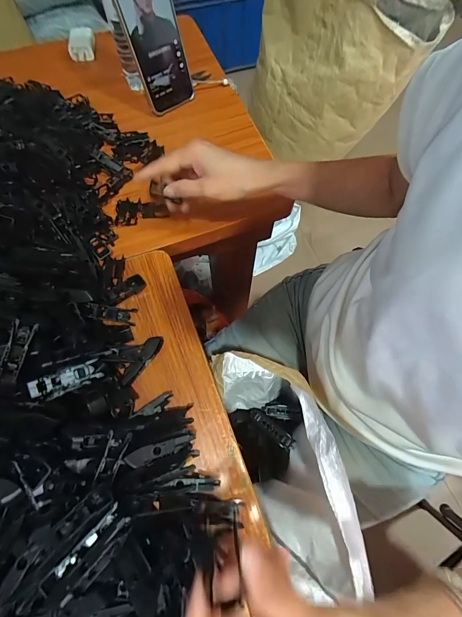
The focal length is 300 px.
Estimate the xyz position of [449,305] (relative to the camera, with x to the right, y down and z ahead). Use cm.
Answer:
(13.2, -0.2, 17.9)

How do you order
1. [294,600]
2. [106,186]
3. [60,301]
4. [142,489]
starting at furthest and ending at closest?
[106,186]
[60,301]
[142,489]
[294,600]

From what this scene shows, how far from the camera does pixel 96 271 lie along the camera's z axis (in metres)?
0.372

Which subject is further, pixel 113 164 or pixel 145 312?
pixel 113 164

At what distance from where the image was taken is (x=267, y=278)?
1.046 metres

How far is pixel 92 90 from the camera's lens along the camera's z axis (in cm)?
49.5

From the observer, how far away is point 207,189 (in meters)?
0.314

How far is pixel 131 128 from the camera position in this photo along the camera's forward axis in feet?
1.571

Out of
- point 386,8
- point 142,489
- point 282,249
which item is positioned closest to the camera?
point 142,489

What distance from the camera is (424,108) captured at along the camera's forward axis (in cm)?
23.3

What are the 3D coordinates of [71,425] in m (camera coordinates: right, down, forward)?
(-0.138, 0.101, 0.272)

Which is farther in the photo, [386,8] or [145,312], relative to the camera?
[386,8]

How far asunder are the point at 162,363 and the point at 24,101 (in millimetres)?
451

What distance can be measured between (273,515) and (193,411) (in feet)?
0.734

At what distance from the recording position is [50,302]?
12.41 inches

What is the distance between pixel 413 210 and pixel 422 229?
0.021m

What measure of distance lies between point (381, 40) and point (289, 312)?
606 millimetres

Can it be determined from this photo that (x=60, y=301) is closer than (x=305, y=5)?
Yes

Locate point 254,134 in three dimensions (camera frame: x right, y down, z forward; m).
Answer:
(0.038, -0.278, 0.470)

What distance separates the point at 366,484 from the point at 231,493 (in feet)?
0.691

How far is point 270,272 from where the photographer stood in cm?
104.3

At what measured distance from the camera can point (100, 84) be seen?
50.6 centimetres

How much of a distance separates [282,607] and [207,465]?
0.158 m
